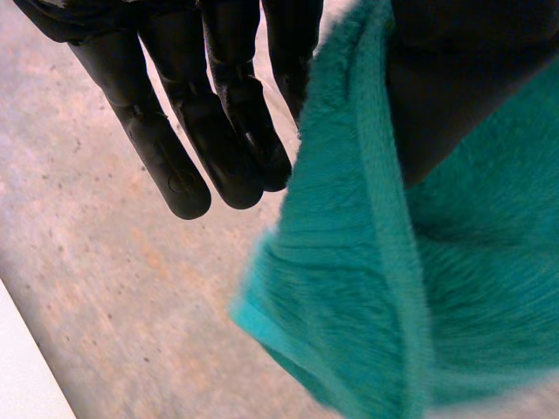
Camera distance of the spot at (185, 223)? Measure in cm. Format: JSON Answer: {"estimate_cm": 57.9}
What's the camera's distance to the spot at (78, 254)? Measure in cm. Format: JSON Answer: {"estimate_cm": 58.4}
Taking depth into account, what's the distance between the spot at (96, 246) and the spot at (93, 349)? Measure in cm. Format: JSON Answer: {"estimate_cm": 16.7}
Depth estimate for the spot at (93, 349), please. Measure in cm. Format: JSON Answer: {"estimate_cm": 54.0}
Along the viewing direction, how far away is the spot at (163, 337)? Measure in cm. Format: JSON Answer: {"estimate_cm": 53.9}
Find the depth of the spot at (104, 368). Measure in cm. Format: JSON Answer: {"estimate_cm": 53.1}
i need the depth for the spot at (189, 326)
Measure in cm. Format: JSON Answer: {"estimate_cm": 54.1}
